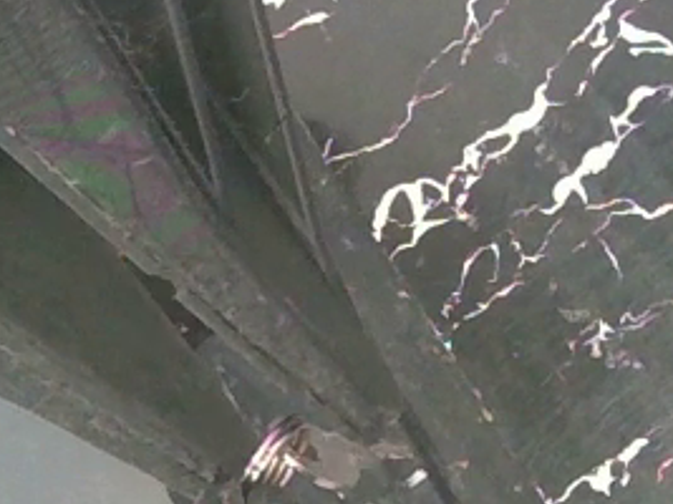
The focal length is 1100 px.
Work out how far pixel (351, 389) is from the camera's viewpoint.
~14.1 cm.
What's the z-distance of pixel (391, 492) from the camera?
~44.5 cm.
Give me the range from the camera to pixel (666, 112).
~40.6 cm.
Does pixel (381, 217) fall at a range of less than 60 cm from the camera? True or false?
True.
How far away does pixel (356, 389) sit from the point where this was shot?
~14.2 cm.
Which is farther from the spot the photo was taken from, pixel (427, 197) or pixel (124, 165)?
Pixel (427, 197).
